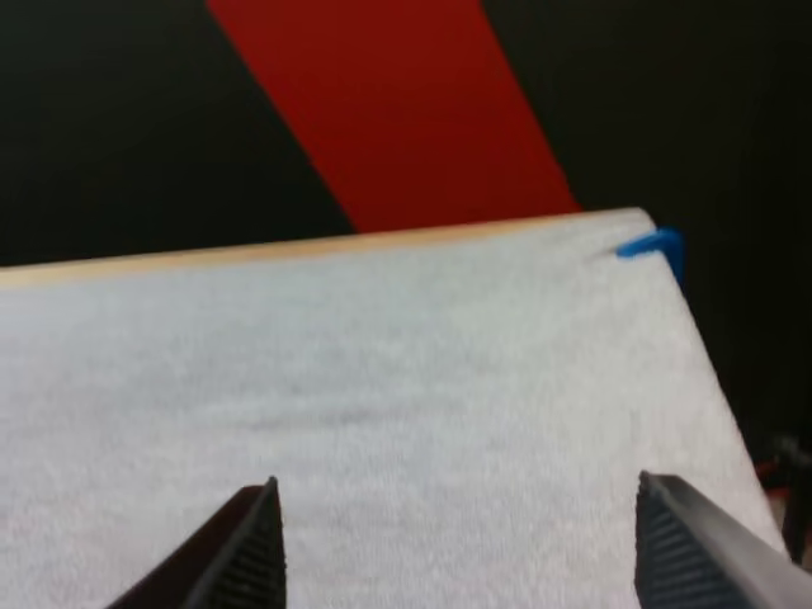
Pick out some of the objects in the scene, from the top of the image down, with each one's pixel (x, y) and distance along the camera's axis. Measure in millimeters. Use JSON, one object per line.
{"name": "blue plastic clip", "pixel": [667, 241], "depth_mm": 660}
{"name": "white cloth", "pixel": [473, 424], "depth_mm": 515}

